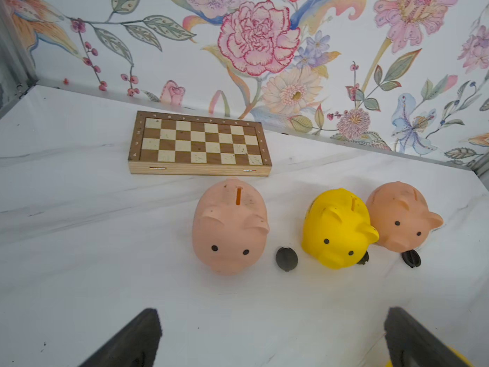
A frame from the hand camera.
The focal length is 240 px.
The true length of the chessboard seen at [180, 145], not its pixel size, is 0.235 meters.
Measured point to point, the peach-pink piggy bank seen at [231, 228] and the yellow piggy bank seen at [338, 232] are 0.145 meters apart.
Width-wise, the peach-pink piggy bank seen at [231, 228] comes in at 0.087 meters.
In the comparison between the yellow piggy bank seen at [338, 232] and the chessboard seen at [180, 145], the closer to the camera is the yellow piggy bank.
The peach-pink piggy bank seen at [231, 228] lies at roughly 0.267 meters from the camera.
